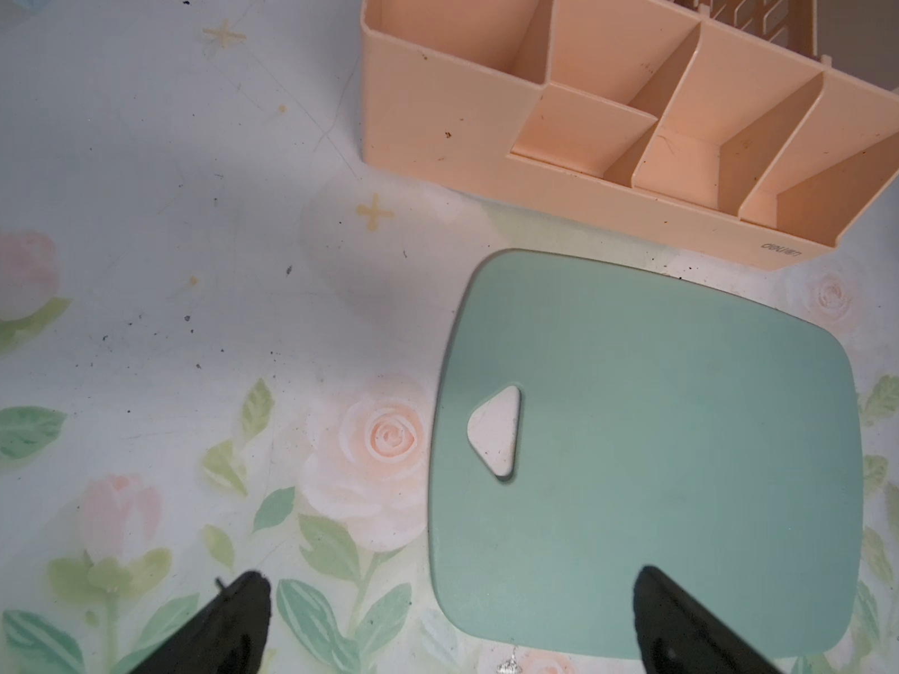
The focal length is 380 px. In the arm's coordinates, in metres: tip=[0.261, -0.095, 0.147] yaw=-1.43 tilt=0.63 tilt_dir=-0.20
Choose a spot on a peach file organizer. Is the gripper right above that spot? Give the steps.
Peach file organizer: pixel (621, 115)
Spot straight below the gripper: (400, 463)
Error right in the picture ≈ 0.115 m
Error up in the picture ≈ 0.186 m
Picture right, in the arm's axes = (cos(yaw), sin(yaw)) = (cos(-1.43), sin(-1.43)) = (0.140, -0.990)
Picture up, in the arm's axes = (-sin(yaw), cos(yaw)) = (0.990, 0.140)
Move = error right * picture right + error up * picture up = 0.115 * (0.140, -0.990) + 0.186 * (0.990, 0.140) = (0.200, -0.088) m
Goal = tip + move = (0.261, -0.095) + (0.200, -0.088) = (0.461, -0.183) m
Distance to move = sqrt(0.200^2 + (-0.088)^2) = 0.219 m
Lined up (within 0.02 m)? 0.219 >= 0.02, so no
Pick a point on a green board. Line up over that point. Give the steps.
Green board: pixel (688, 455)
Spot straight below the gripper: (400, 463)
Error right in the picture ≈ 0.207 m
Error up in the picture ≈ -0.002 m
Picture right, in the arm's axes = (cos(yaw), sin(yaw)) = (cos(-1.43), sin(-1.43)) = (0.140, -0.990)
Picture up, in the arm's axes = (-sin(yaw), cos(yaw)) = (0.990, 0.140)
Move = error right * picture right + error up * picture up = 0.207 * (0.140, -0.990) + (-0.002) * (0.990, 0.140) = (0.027, -0.205) m
Goal = tip + move = (0.261, -0.095) + (0.027, -0.205) = (0.288, -0.300) m
Distance to move = sqrt(0.027^2 + (-0.205)^2) = 0.207 m
Lined up before the move (within 0.02 m)? 0.207 >= 0.02, so no
